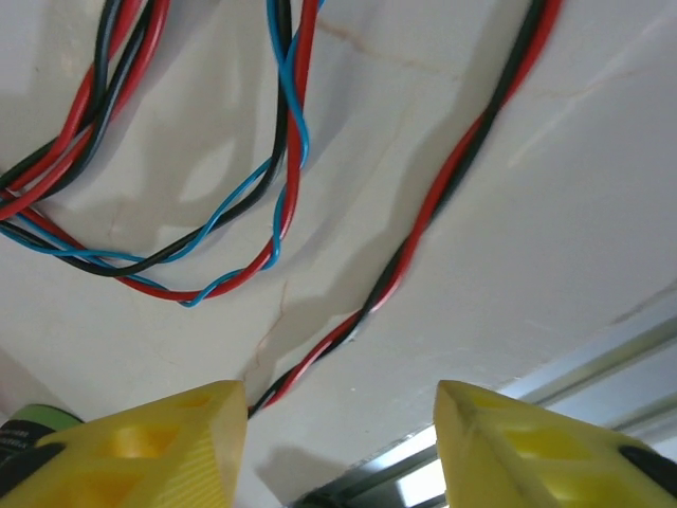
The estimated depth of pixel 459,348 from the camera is 0.14 meters.
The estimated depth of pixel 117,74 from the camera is 0.11 meters.
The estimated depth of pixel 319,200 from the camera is 0.12 meters.
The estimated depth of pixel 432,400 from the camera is 0.16 meters.
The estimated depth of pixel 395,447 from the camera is 0.18 meters.
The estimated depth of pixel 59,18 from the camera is 0.11 meters.
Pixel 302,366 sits 0.16 meters from the camera.
